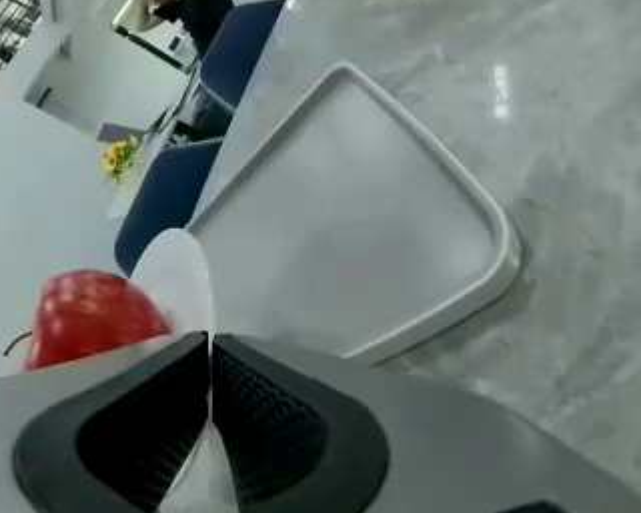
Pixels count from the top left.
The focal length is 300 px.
Q: Distance from camera: which is greater, the surface at (333, 185) or the surface at (53, 183)?
A: the surface at (53, 183)
Q: distance from the surface at (245, 133) to the surface at (23, 17)? No need to be exact. Write numbers in words.
A: five hundred twenty-six centimetres
Q: Give me the range from the camera to the surface at (23, 17). No need to be exact. Write numbers in words.
A: two hundred centimetres
Q: I'd like the distance from the camera to the surface at (245, 133). No need to be exact. Write numbers in words.
A: forty-six centimetres
Q: Where along the depth axis is the surface at (9, 289), counting from the camera? No need to be exact. Write numbers in words.
A: one hundred sixty-eight centimetres
